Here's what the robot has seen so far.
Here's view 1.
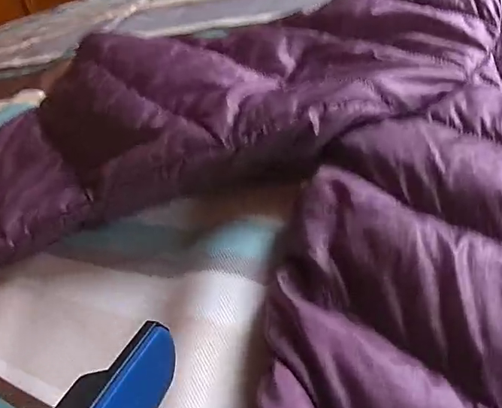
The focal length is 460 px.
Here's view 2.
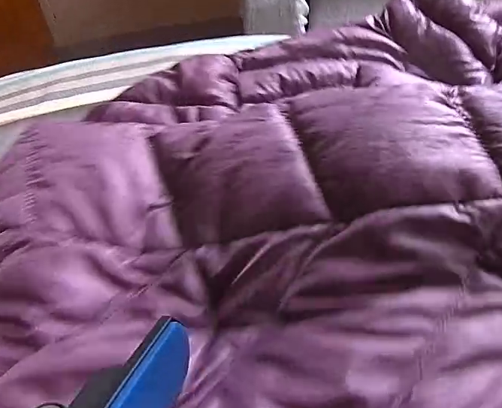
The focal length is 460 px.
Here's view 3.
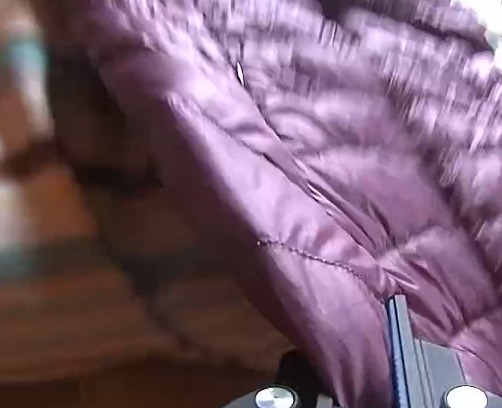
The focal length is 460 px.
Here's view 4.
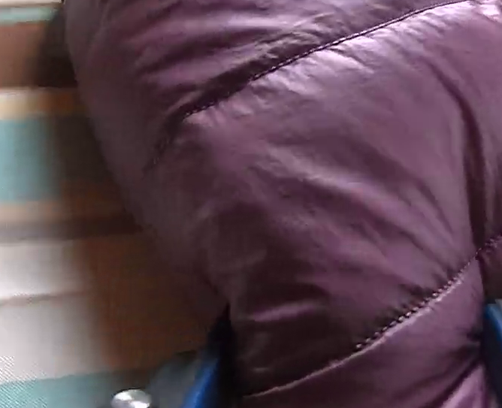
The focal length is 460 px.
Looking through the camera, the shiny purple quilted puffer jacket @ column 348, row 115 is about 0.100 m away.
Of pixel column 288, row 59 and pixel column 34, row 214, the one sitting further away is pixel column 34, row 214.
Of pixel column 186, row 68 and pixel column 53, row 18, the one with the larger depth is pixel column 53, row 18.
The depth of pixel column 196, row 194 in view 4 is 0.104 m.
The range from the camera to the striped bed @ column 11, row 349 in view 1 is 0.180 m.
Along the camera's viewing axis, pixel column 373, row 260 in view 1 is 0.125 m out.
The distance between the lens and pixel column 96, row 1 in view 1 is 0.504 m.
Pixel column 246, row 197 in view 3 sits 0.123 m from the camera.
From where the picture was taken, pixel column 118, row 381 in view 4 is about 0.139 m away.
